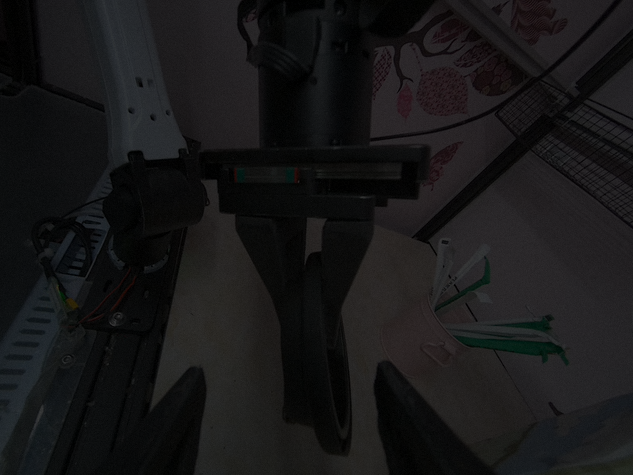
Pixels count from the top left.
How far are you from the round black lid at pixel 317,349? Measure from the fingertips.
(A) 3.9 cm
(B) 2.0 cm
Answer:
(B)
